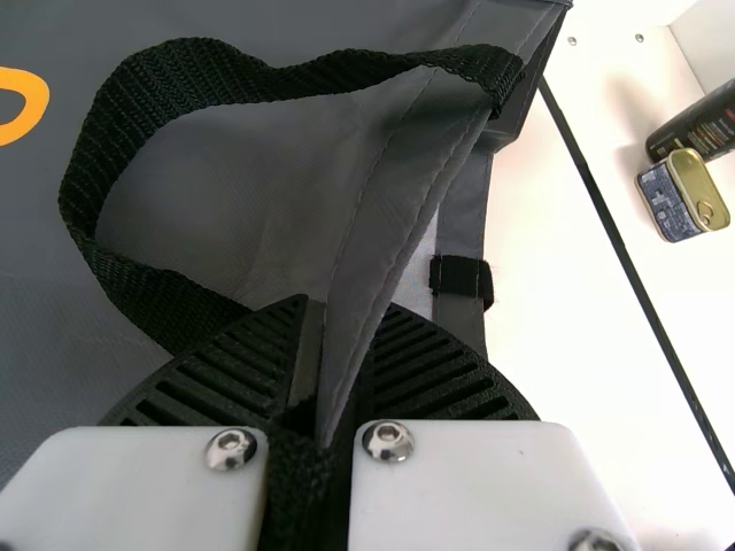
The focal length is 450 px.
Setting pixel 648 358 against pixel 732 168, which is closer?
pixel 648 358

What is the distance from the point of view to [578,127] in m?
0.513

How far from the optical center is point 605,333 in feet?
1.425

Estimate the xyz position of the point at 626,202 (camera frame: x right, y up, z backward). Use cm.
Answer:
(29.4, 7.5, -50.4)

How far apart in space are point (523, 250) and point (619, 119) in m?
0.257

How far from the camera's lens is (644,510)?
393 mm

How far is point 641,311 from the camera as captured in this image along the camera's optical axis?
1.509 ft

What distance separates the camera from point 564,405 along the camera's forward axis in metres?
0.395

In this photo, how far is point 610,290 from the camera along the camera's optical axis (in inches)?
17.80

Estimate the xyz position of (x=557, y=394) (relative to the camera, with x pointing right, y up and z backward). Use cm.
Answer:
(16.9, -11.2, -39.6)

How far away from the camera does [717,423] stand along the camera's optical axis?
1.494ft

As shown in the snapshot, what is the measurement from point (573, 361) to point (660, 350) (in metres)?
0.117

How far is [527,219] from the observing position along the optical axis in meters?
0.441

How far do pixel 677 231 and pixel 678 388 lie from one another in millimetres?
171

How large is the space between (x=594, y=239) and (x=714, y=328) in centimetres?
18.2

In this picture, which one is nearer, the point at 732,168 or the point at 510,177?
the point at 510,177
